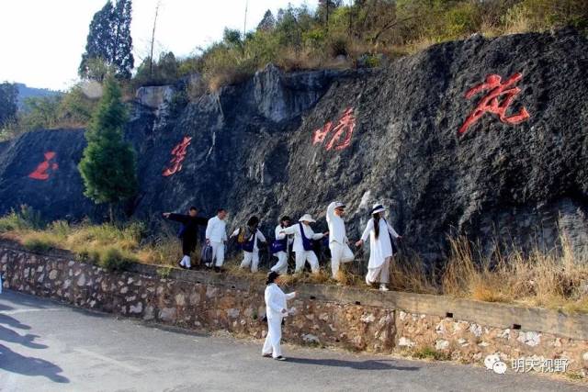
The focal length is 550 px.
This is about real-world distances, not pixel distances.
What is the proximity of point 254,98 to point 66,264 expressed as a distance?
239 inches

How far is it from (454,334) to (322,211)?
3.98 meters

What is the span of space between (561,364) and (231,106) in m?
10.3

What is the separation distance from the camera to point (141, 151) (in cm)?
1662

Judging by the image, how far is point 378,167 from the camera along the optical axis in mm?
10031

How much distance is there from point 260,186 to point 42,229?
24.6ft

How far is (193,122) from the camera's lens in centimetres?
1518

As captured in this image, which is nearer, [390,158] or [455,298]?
[455,298]

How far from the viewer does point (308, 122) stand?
12.5 metres

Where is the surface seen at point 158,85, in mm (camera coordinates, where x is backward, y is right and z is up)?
(-17984, -4407, 3586)

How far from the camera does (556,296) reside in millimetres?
6648

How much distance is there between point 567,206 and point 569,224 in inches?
11.5

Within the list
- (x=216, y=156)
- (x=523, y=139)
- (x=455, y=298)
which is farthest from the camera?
(x=216, y=156)

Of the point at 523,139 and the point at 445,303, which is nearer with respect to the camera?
the point at 445,303

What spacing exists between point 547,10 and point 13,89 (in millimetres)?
29512

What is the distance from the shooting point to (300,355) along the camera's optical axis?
805 cm

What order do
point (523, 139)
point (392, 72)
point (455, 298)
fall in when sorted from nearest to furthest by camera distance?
point (455, 298) → point (523, 139) → point (392, 72)

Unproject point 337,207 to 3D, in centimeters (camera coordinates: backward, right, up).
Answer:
(-923, 73, -20)

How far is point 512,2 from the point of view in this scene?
1202 centimetres

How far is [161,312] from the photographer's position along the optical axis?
1093 centimetres

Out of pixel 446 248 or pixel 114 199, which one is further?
pixel 114 199

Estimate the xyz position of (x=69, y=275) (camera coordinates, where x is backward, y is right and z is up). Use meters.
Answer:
(-12.91, -5.24, -1.87)

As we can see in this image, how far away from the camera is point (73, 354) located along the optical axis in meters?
8.22
